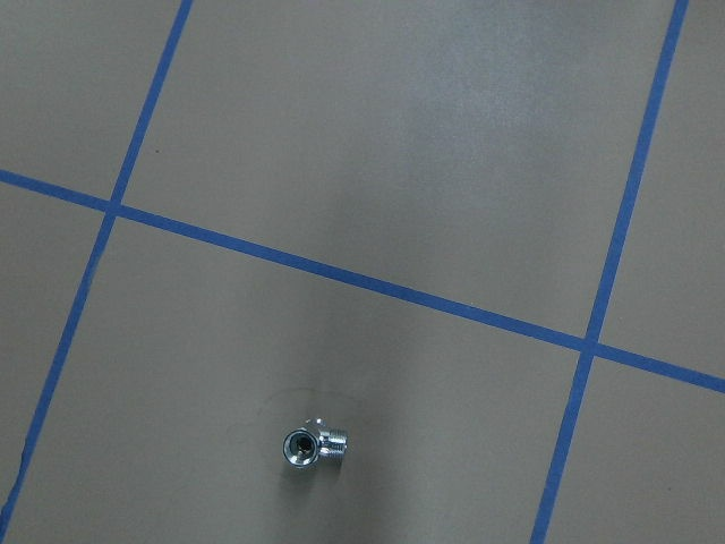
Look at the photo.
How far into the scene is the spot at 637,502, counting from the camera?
Somewhere near 39 cm.
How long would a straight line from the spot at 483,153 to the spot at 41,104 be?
Roughly 39 cm.
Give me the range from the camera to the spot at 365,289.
The depth is 42 cm.
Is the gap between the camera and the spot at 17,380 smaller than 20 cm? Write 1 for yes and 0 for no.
0
